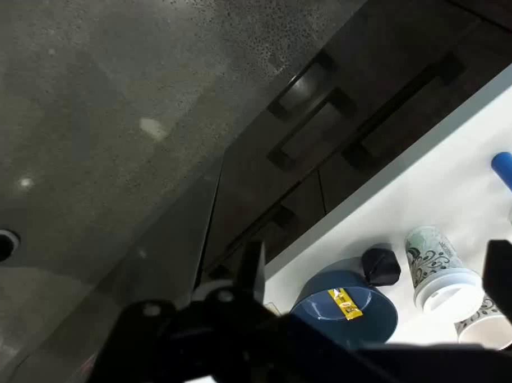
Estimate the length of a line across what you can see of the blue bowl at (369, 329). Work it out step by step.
Real size ≈ 15.8 cm
Opposite edges: (312, 277), (393, 331)
Size in pixels = √((393 − 312)² + (331 − 277)²) = 97 px
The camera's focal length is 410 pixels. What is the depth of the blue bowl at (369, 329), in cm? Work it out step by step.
Distance = focal length × real size / size in pixels = 410 × 15.8 / 97 = 66.8 cm
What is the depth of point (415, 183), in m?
0.566
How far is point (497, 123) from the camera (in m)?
0.516
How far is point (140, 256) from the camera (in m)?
1.697
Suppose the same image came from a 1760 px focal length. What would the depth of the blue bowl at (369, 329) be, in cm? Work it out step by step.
Distance = focal length × real size / size in pixels = 1760 × 15.8 / 97 = 286.7 cm
